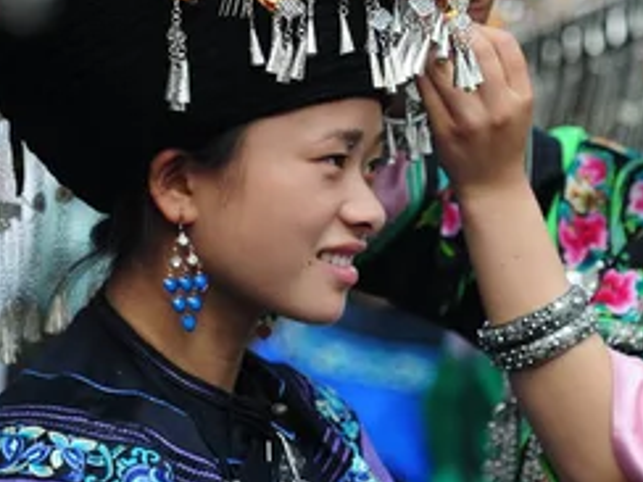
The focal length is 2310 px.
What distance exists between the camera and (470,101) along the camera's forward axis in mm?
2838

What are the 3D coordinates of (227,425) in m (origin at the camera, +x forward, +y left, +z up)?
(2.66, 0.11, -0.21)

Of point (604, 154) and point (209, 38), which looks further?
point (604, 154)

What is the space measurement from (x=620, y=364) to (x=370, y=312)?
2.87 m

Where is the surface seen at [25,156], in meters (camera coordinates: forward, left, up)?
(2.77, 0.36, 0.10)

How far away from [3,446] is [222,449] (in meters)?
0.28

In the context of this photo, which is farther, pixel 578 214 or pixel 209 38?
pixel 578 214

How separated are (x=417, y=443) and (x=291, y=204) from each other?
2.92 m

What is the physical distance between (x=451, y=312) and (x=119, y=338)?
826mm

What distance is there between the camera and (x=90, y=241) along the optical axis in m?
2.79

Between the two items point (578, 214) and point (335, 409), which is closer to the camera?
point (335, 409)

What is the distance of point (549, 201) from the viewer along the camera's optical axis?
3.45m

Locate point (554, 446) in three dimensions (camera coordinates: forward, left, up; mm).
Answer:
(2955, -296, -261)

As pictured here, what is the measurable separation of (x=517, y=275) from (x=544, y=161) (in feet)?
1.86

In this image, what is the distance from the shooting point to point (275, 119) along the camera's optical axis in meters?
2.60

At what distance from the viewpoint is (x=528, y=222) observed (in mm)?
2921

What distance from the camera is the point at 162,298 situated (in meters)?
2.65

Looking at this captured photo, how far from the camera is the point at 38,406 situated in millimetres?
2509

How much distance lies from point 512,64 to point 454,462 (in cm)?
204

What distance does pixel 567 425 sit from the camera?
115 inches

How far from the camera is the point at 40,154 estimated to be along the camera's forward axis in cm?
269
